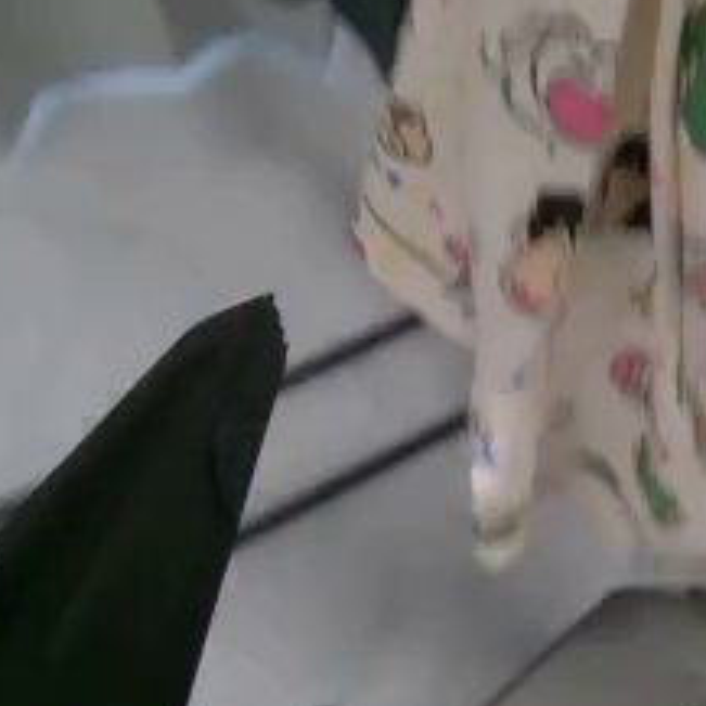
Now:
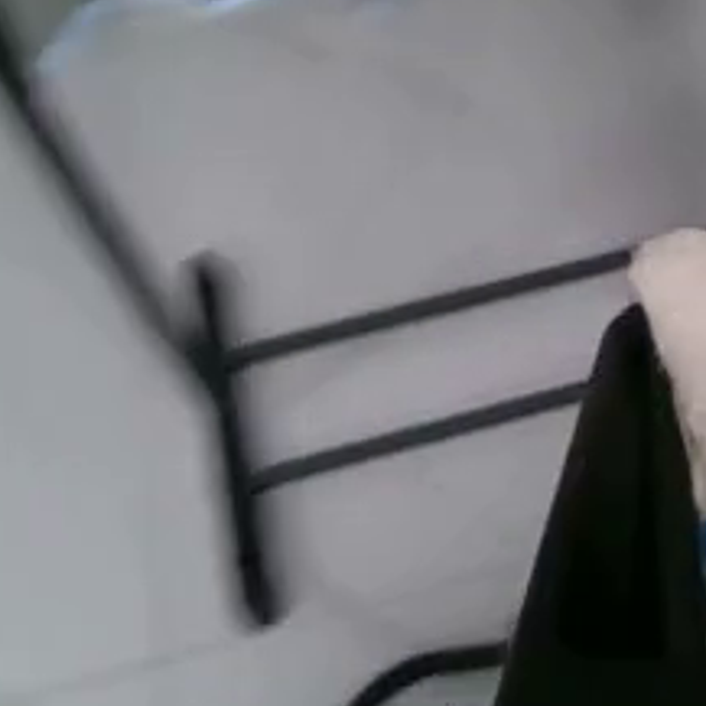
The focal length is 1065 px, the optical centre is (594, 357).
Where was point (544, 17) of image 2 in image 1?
[202, 140]
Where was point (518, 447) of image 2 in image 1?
[270, 563]
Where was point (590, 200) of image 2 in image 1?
[288, 306]
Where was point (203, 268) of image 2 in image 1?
out of view
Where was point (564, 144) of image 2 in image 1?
[249, 258]
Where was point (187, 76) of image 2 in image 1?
out of view
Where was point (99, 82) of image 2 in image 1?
out of view
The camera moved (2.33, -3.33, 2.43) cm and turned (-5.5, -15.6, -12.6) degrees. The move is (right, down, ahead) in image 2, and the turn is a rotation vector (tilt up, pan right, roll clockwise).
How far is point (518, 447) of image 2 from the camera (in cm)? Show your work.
Match in image 1: (270, 563)
Lens distortion: small
Corrected for the turn = (270, 563) rotated by (5.5, 15.6, 12.6) degrees = (546, 411)
Shift in y = 411 - 447 = -36 px
Pixels from centre = 411 - 357 = 54 px
Depth = (focal length * move down - pixels from centre * move ahead) / shift = (1065 * (-3.33) - 54 * 2.43) / (-36) = (-3546.45 - 131.22) / (-36) = -3677.67 / (-36) = 102.2 cm
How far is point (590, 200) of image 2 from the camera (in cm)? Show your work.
Match in image 1: (288, 306)
Lens distortion: small
Corrected for the turn = (288, 306) rotated by (5.5, 15.6, 12.6) degrees = (611, 174)
Shift in y = 174 - 200 = -26 px
Pixels from centre = 174 - 357 = -183 px
Depth = (focal length * move down - pixels from centre * move ahead) / shift = (1065 * (-3.33) - (-183) * 2.43) / (-26) = (-3546.45 - (-444.69)) / (-26) = -3101.76 / (-26) = 119.3 cm
